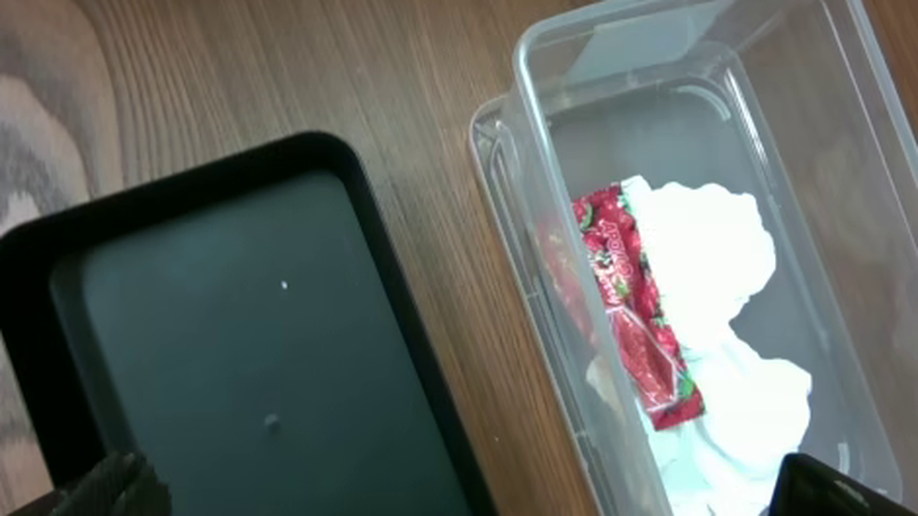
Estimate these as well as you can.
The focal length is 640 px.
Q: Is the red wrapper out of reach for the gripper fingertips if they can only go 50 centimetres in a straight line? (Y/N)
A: N
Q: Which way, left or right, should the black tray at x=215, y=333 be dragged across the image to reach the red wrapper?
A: right
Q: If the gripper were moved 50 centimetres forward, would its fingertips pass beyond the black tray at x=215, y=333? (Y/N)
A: Y
